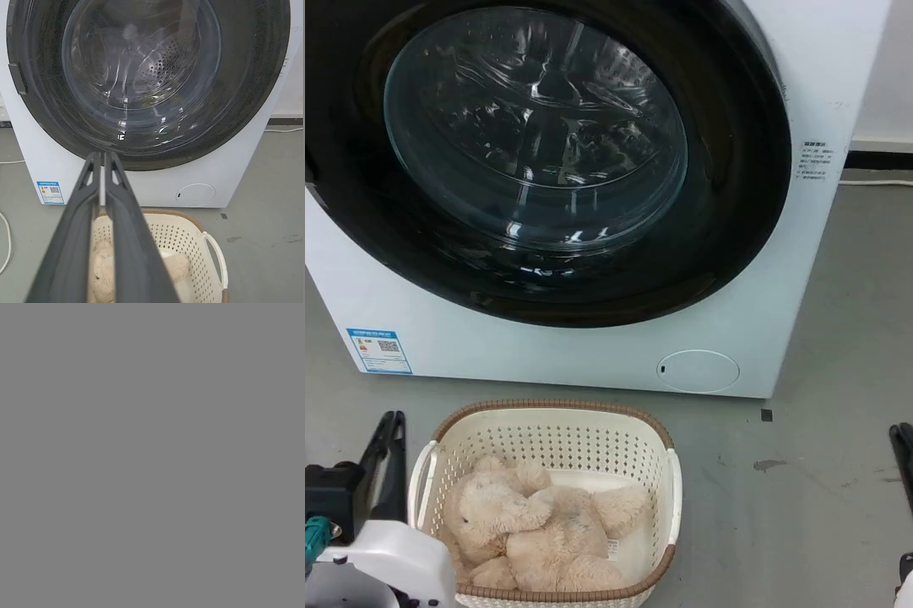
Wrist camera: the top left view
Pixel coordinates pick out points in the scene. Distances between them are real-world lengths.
dist pixel [104, 104] to pixel [79, 106] - 3 inches
nearer to lens (pixel [79, 106] / pixel [284, 290]) - Pixel [79, 106]
greater camera distance (pixel [52, 38], pixel [238, 157]) - Pixel [238, 157]
pixel [284, 290] ↔ pixel [186, 82] distance - 22 inches
sensor-to-pixel [260, 130] distance - 21 inches
